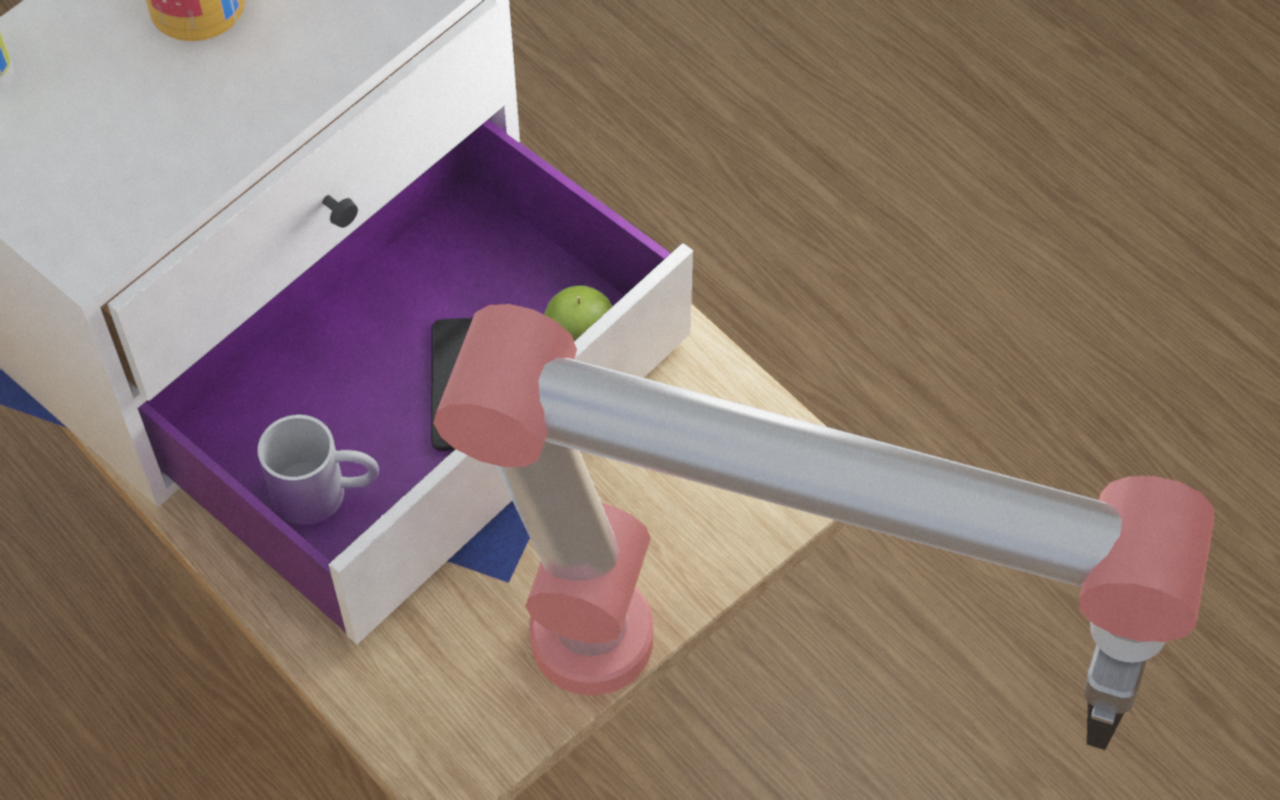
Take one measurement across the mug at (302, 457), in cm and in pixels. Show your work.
Actual size: about 9.7 cm
Edges: (274, 422), (340, 504)
Apparent size = sqrt((340 - 274)^2 + (504 - 422)^2) = 105 px
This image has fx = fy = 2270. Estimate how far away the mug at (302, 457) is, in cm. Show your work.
Depth = focal length * actual size / apparent size = 2270 * 9.7 / 105 = 209.7 cm
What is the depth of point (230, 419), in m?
2.13
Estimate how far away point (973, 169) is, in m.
3.08
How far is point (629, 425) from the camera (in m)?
1.65
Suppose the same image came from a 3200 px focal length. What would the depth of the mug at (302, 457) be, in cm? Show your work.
Depth = focal length * actual size / apparent size = 3200 * 9.7 / 105 = 295.6 cm
